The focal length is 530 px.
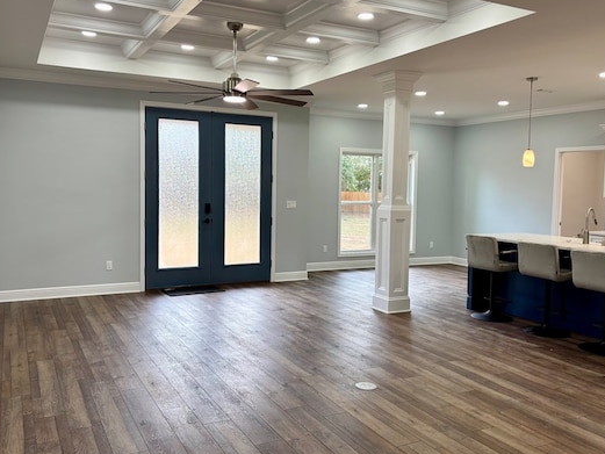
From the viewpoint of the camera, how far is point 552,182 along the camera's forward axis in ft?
26.9

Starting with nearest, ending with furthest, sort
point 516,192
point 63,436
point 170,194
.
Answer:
point 63,436
point 170,194
point 516,192

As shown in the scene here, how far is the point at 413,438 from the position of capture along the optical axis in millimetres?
3160

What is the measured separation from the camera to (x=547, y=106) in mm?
7923

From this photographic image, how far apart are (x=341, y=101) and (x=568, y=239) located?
12.6ft

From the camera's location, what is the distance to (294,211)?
26.8 ft

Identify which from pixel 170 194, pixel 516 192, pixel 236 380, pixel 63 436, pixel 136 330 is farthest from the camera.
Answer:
pixel 516 192

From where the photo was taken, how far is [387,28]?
513 centimetres

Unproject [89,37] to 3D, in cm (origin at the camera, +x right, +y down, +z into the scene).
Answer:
(-233, -208, 577)

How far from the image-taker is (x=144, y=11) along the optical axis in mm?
4775

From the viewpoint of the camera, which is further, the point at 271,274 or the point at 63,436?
the point at 271,274

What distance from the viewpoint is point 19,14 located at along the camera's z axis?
401cm

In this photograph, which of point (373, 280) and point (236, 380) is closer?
point (236, 380)

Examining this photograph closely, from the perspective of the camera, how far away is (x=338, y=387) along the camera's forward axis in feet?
12.9

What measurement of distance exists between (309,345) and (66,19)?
3832mm

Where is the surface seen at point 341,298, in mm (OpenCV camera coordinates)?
(517, 940, 6926)

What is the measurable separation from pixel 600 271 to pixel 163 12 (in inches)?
173

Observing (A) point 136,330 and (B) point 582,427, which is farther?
(A) point 136,330

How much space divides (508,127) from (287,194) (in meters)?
4.03

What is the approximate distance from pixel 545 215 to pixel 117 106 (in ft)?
21.6

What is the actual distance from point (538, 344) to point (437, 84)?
3.25 m

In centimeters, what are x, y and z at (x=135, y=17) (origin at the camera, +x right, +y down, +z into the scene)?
(-161, -201, 504)

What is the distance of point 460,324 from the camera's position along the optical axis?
5783 millimetres
